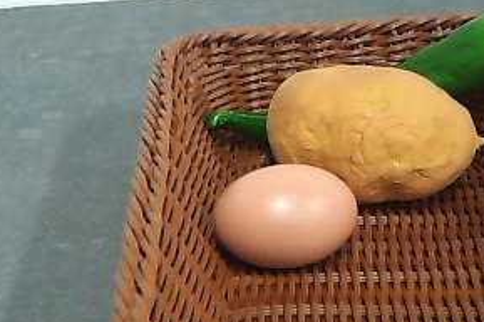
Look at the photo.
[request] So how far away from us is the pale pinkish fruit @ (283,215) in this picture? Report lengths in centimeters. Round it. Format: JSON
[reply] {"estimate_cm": 30}
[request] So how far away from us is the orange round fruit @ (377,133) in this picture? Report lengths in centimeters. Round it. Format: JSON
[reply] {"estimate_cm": 32}
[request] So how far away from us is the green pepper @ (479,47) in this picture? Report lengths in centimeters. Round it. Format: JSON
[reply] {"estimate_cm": 37}
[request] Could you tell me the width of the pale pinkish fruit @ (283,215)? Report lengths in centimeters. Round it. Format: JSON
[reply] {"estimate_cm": 4}
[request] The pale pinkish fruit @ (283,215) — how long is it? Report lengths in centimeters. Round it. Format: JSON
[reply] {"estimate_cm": 6}
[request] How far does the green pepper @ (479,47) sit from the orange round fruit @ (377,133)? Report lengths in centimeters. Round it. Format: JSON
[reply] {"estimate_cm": 9}
